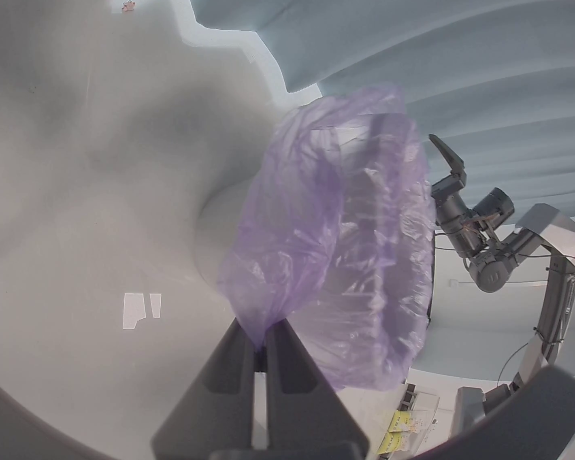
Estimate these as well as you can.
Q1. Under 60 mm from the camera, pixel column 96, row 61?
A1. no

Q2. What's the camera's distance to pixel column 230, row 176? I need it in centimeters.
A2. 31

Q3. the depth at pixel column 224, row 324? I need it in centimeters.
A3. 30

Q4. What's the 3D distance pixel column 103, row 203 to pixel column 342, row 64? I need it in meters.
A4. 0.43

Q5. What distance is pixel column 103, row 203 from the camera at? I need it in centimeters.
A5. 18

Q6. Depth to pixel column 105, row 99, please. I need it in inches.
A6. 7

